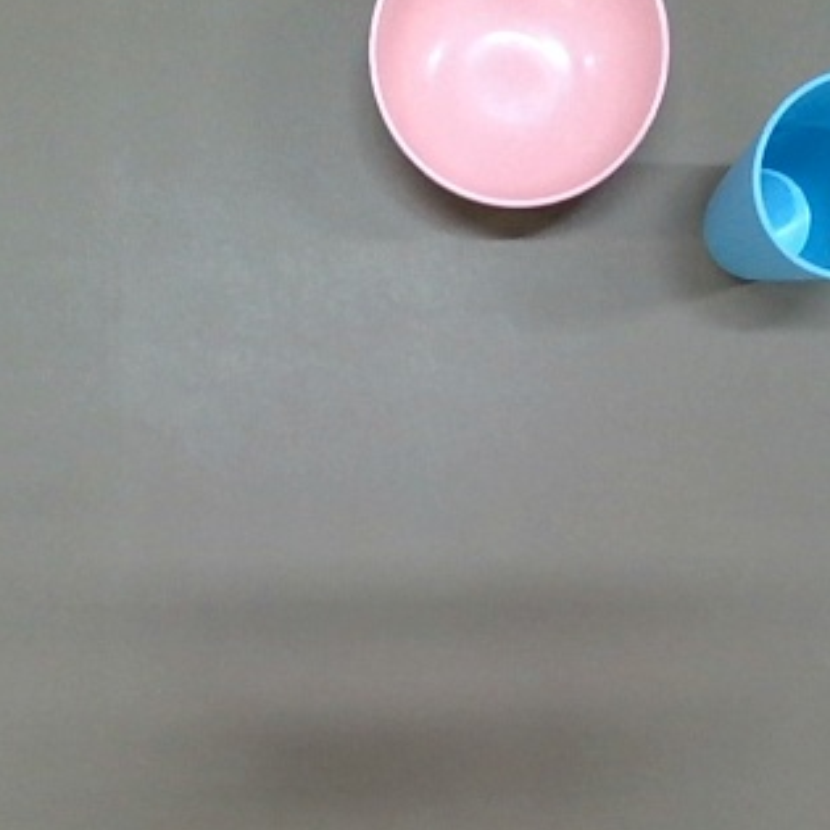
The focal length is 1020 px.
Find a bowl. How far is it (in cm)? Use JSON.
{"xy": [520, 35], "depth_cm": 49.1}
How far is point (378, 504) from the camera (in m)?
0.537
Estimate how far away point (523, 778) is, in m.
0.557
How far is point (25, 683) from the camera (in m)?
0.548
